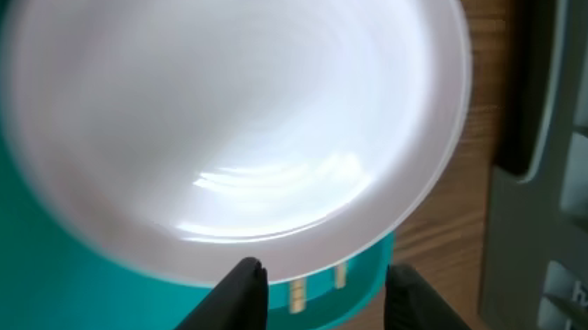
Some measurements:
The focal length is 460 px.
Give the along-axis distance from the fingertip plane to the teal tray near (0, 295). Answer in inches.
Still 3 inches.
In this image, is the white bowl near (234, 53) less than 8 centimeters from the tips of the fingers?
No.
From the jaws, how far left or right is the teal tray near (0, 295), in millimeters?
It's 158 millimeters left.
